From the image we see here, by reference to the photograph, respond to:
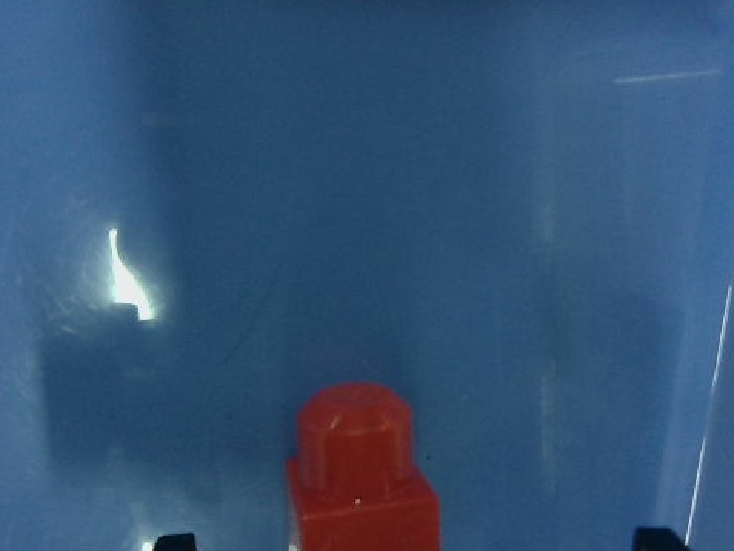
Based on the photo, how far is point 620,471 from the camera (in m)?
0.202

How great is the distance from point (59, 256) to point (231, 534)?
80mm

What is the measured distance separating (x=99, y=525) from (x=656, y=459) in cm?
15.1

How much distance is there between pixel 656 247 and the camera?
0.191 metres

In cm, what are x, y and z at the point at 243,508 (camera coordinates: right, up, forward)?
(-3.1, -5.9, 17.8)

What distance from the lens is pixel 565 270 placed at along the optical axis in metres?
0.186

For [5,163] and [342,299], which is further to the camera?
[342,299]

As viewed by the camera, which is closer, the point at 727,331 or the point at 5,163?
the point at 5,163

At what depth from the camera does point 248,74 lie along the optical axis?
15.9 cm

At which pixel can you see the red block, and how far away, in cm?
[367,540], 15.3 cm

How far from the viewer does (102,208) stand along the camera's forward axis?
157 mm

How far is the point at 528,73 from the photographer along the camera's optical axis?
173 millimetres

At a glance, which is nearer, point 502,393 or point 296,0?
point 296,0

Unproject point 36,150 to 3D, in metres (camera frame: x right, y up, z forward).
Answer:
(-0.071, 0.027, 0.152)

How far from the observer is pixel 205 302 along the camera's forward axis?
166mm

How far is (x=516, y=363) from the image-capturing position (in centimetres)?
18.8

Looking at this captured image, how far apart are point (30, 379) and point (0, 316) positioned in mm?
16

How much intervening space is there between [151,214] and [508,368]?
9.8 centimetres
